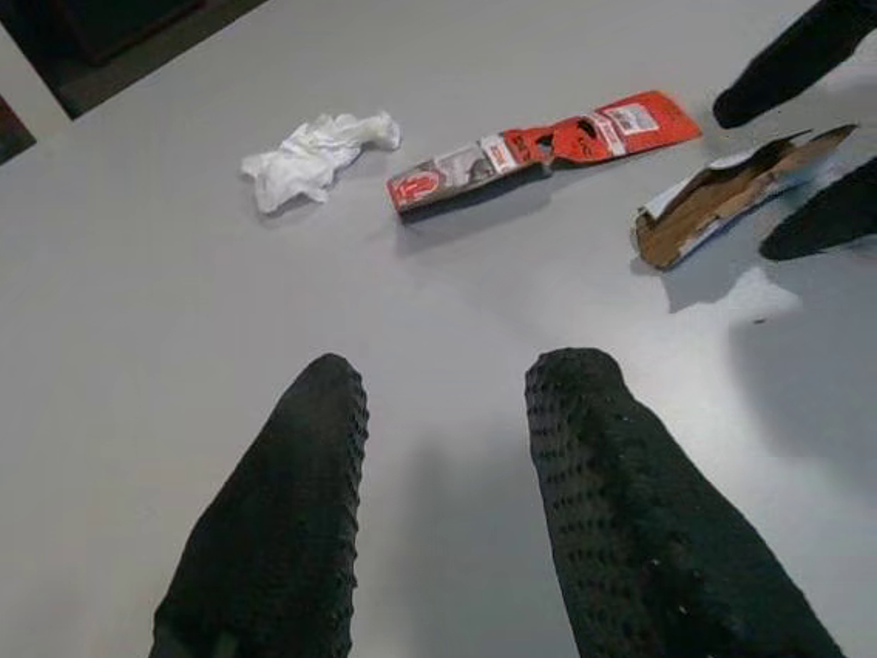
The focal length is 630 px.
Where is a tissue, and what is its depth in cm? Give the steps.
Pixel: (314, 156)
Endpoints: (255, 196), (391, 117)
Size in pixels = √((391 - 255)² + (196 - 117)²) = 157 px
True size ≈ 9.5 cm
Depth = focal length · true size / size in pixels = 630 · 9.5 / 157 = 38.1 cm
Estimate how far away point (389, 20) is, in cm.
51.4
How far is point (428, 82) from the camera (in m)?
0.428
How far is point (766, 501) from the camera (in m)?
0.194
